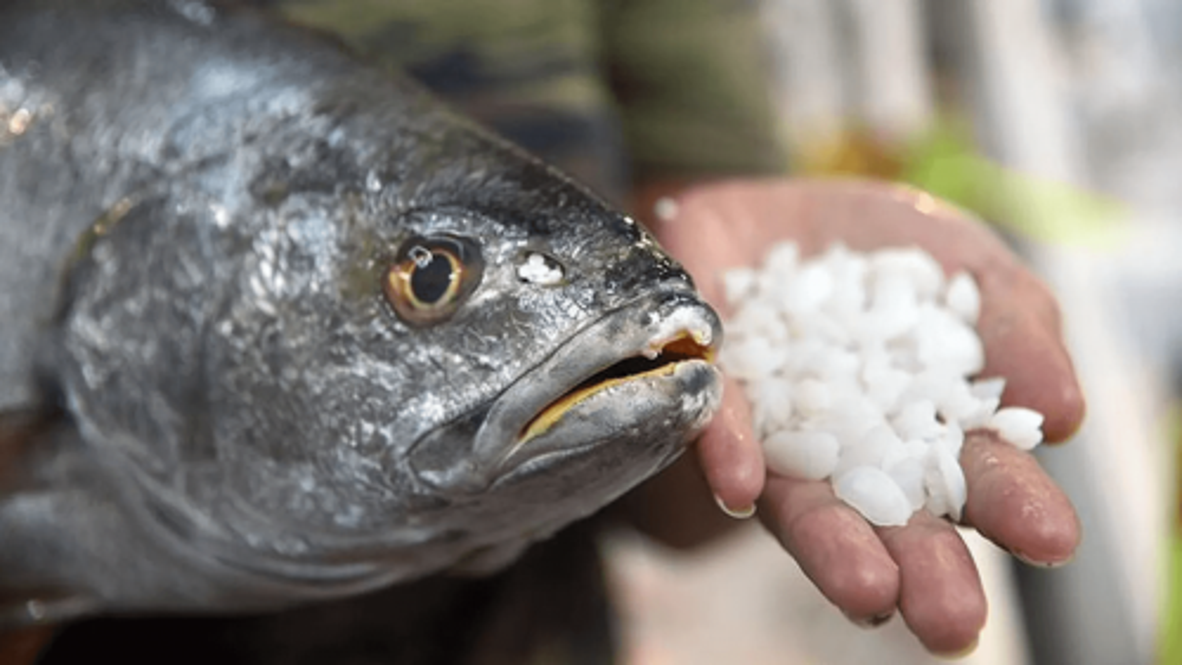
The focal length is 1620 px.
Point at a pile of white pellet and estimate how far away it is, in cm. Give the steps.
Position in the image: (866, 375)
Opposite edges: (743, 268), (965, 493)
Size in the image = √((965 - 743)² + (493 - 268)²) = 316 px
Real size ≈ 8.0 cm
Depth = focal length · real size / size in the image = 1620 · 8.0 / 316 = 41.0 cm
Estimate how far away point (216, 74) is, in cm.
43.4
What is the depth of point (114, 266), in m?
0.422
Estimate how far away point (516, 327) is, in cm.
36.2
